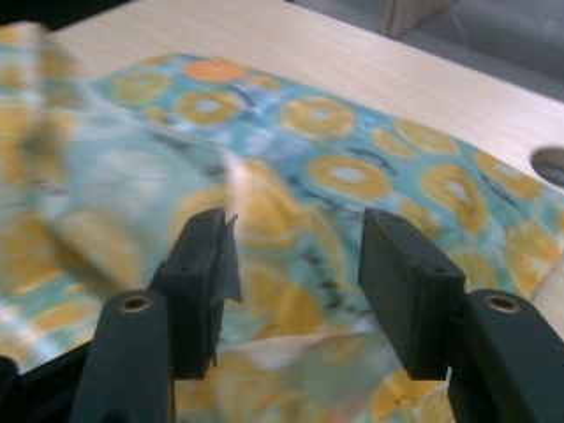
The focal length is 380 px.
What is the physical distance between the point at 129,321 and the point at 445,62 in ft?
1.404

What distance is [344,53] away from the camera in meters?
0.419

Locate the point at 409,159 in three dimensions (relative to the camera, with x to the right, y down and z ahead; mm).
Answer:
(76, -31, 235)

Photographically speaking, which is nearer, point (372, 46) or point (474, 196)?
point (474, 196)

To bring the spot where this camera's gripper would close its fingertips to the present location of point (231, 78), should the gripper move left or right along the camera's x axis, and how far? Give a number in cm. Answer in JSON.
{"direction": "left", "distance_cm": 4.2}

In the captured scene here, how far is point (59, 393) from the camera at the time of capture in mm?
60

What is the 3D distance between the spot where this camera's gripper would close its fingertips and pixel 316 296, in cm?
8.0

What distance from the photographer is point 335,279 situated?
0.614ft

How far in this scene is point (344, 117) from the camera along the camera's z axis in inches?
10.41

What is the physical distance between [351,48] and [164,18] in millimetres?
250

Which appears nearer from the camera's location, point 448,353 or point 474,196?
point 448,353

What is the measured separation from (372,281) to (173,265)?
49 mm

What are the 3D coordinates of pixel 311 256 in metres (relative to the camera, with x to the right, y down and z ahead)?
(0.014, 0.022, 0.188)

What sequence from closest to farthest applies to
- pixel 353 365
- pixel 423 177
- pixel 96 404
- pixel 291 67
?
pixel 96 404, pixel 353 365, pixel 423 177, pixel 291 67

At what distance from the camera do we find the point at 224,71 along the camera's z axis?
1.034ft

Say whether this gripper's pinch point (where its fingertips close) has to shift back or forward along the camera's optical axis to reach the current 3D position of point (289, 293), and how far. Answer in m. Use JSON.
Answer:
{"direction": "forward", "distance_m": 0.069}

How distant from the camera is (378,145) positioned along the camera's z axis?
24.3cm

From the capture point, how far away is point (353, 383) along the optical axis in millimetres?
180

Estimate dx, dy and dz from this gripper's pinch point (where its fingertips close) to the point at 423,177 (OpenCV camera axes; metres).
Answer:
(0.080, -0.026, 0.114)

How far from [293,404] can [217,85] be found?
22.9 centimetres

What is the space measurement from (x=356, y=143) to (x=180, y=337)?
7.71 inches

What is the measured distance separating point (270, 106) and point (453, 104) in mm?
185

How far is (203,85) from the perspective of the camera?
11.62 inches

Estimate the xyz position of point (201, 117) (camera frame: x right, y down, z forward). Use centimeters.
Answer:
(-5.6, -6.6, 26.6)

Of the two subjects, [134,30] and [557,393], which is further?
[134,30]

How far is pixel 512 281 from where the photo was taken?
0.694 ft

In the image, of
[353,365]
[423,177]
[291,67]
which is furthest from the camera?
[291,67]
